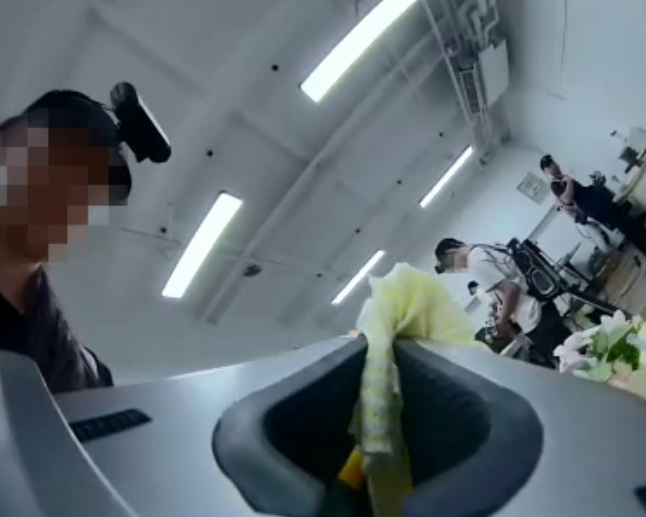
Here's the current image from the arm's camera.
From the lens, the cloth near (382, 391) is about 10 centimeters away.
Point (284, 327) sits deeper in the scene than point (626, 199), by 385 centimeters.
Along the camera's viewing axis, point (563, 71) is 184 centimeters out.
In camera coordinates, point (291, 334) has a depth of 557 centimeters.
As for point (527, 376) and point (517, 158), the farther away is point (517, 158).
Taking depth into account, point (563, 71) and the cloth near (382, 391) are 411 centimeters apart.
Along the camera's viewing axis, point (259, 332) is 494 centimeters out.
